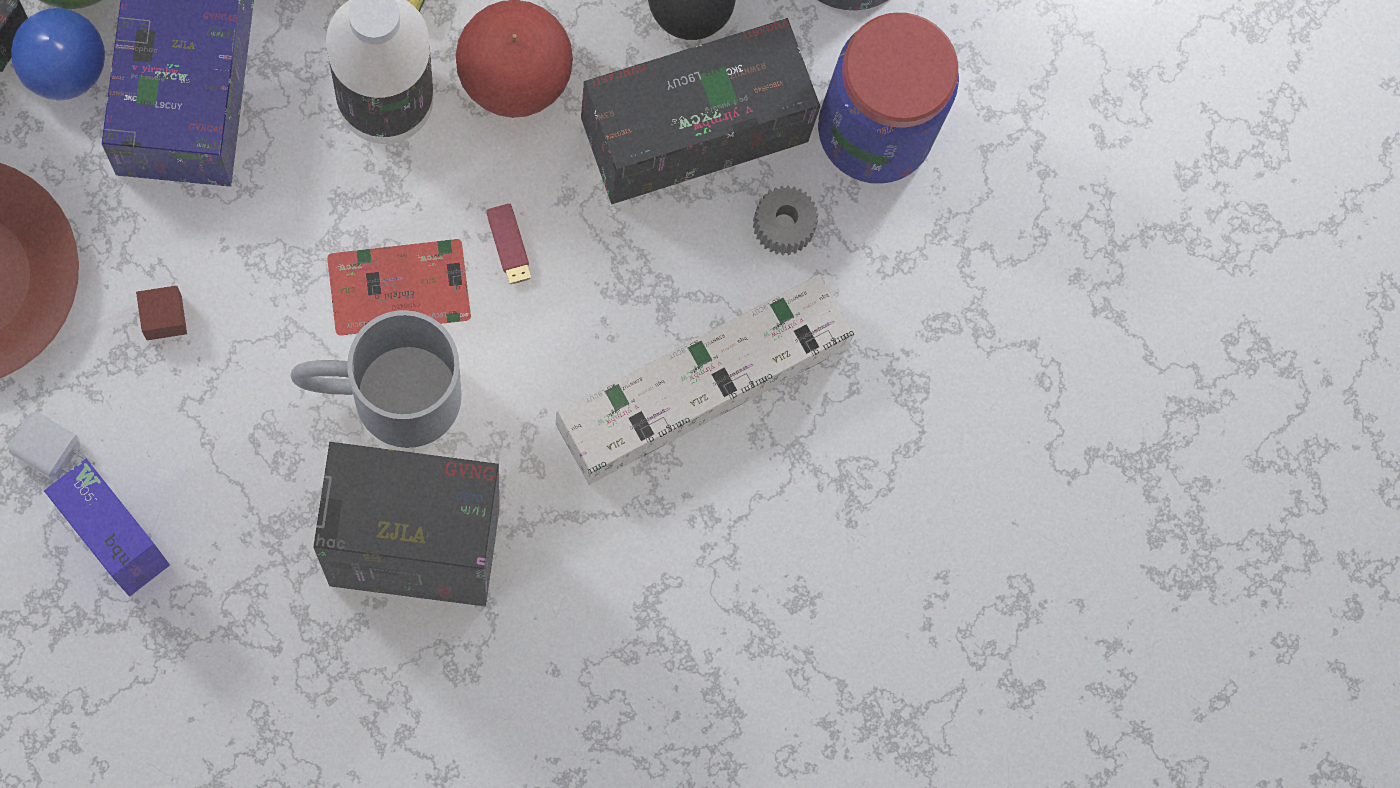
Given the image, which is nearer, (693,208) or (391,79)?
(391,79)

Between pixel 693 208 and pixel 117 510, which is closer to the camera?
pixel 117 510

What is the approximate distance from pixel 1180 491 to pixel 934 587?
0.171 m

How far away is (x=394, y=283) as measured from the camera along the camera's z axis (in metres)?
1.832

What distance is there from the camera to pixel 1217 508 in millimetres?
1837

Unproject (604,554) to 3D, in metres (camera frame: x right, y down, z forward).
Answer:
(-0.060, 0.100, 1.805)

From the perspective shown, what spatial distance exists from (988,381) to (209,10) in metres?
0.543

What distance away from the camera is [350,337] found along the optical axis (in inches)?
71.79

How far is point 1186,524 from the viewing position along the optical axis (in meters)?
1.833

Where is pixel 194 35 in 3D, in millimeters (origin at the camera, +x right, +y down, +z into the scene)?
(-313, -222, 1786)

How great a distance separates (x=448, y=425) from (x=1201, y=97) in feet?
1.771

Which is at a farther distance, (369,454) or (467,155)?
(467,155)

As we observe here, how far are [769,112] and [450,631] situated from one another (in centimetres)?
37.8

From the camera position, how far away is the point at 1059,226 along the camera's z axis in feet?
6.134

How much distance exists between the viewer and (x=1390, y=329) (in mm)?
1869

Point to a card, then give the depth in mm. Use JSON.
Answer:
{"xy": [398, 283], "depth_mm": 1832}

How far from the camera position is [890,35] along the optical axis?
175.2 centimetres

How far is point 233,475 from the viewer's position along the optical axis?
1.800 metres
